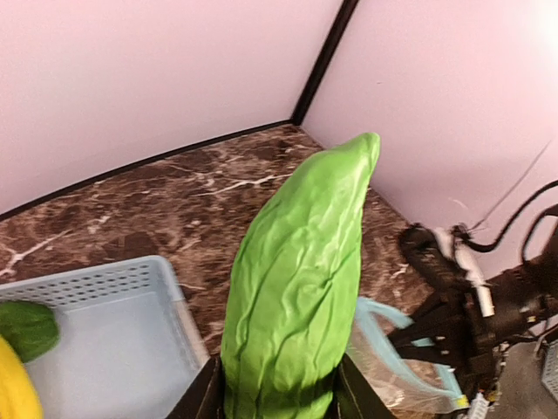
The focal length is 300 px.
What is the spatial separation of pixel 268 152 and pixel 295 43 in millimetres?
285

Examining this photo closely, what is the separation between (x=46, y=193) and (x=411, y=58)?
0.848 metres

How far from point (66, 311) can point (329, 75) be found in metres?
0.832

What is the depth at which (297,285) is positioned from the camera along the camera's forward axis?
0.071 metres

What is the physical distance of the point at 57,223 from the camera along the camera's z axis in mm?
399

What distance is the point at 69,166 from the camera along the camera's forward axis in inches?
17.68

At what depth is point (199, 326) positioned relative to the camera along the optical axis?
0.380m

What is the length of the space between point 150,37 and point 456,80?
25.54 inches

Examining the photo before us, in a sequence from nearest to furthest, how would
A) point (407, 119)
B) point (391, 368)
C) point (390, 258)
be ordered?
point (391, 368)
point (390, 258)
point (407, 119)

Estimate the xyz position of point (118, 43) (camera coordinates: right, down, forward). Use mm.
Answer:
(-235, -256, 367)

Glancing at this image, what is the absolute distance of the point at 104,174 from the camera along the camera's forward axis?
0.521 meters

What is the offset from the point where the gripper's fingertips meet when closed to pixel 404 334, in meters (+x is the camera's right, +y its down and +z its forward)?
(0.113, 0.053, 0.134)

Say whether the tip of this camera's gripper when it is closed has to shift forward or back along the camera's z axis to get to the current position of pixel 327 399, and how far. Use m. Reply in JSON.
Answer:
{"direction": "back", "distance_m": 0.019}

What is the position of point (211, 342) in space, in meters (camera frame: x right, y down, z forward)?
(-0.081, 0.177, 0.371)

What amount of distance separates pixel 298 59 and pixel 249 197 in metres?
0.409

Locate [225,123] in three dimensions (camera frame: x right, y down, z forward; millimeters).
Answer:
(-112, -212, 703)

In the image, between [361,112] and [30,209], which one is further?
[361,112]

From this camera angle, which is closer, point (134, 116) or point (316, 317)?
point (316, 317)

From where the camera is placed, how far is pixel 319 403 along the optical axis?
71 millimetres

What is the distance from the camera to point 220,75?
57.7cm

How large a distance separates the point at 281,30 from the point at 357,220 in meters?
0.657

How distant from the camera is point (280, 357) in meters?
0.069

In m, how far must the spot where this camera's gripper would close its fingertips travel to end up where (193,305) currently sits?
0.336

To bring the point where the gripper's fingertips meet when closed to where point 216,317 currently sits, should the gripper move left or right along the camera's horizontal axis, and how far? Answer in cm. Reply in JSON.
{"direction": "left", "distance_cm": 7.9}

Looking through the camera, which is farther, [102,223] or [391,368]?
[102,223]

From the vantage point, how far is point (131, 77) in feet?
1.412

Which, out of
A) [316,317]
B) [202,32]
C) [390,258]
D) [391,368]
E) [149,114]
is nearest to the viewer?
[316,317]
